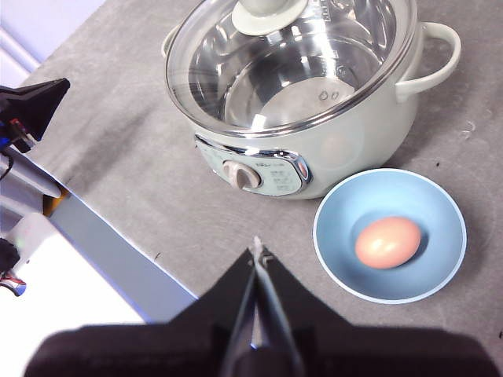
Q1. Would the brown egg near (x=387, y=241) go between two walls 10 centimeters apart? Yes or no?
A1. yes

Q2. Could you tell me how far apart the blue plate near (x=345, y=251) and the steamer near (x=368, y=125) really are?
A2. 12.3 centimeters

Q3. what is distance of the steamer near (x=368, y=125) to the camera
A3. 30.0 centimeters

